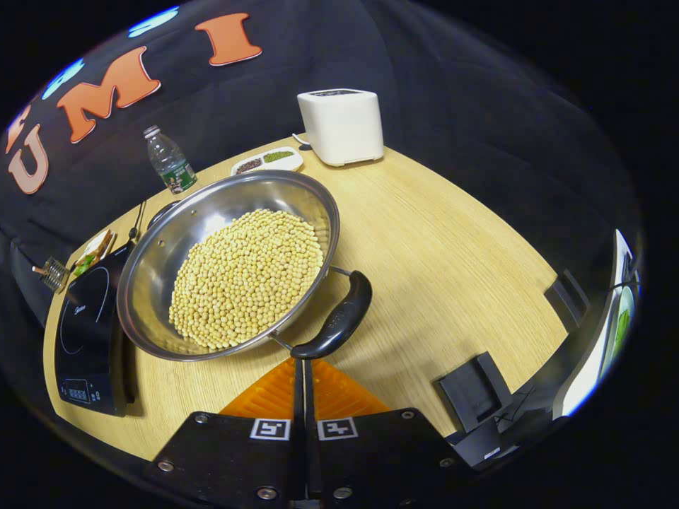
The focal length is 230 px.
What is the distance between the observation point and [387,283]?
0.211 m

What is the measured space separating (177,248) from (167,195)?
0.404 meters

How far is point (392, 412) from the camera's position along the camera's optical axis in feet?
0.220

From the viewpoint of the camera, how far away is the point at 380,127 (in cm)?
33.7

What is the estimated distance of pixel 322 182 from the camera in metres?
0.368

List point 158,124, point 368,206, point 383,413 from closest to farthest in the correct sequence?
point 383,413
point 368,206
point 158,124

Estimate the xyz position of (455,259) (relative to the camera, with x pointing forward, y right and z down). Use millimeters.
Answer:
(217, 123, 5)

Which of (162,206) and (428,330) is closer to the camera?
(428,330)

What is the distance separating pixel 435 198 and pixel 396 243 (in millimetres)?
115

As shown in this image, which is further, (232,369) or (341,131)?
(341,131)

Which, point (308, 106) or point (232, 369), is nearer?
point (232, 369)

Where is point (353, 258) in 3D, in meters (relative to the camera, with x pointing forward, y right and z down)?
(0.239, 0.015, 0.005)

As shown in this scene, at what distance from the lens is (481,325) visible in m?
0.163

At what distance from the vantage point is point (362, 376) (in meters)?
0.151

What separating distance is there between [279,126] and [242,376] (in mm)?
751

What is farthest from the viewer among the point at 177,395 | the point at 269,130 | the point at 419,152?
the point at 419,152

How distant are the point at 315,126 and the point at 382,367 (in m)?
0.406

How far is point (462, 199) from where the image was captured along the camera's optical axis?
28.1 centimetres

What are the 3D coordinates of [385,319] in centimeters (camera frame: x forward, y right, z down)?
(18.4, 4.1, 6.2)

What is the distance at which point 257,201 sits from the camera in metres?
0.266

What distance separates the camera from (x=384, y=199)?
304 mm

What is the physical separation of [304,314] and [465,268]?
16.7cm

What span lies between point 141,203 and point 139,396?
639 millimetres
